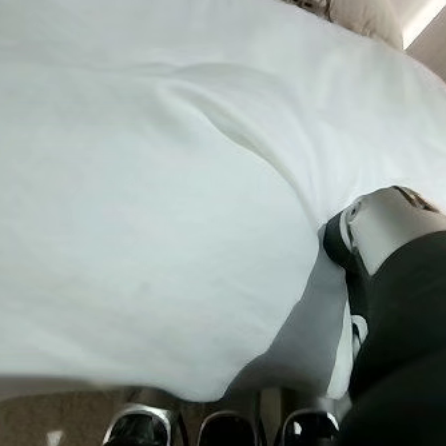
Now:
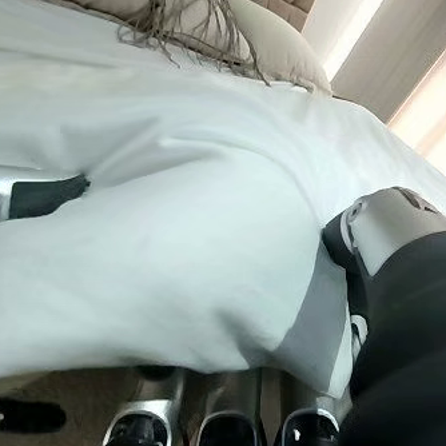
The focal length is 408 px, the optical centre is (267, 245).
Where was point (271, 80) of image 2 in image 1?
[340, 28]
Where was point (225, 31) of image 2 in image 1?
out of view
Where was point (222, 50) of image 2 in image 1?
out of view
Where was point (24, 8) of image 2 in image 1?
out of view
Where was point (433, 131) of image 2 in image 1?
out of view
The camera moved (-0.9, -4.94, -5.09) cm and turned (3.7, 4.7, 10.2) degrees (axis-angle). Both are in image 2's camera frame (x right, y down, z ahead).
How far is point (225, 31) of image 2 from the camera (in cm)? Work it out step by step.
Same point in image 1: out of view, so can't triangulate
Depth by eye ~ 120.8 cm
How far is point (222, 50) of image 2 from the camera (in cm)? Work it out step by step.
Same point in image 1: out of view, so can't triangulate
Depth by eye ~ 122.5 cm
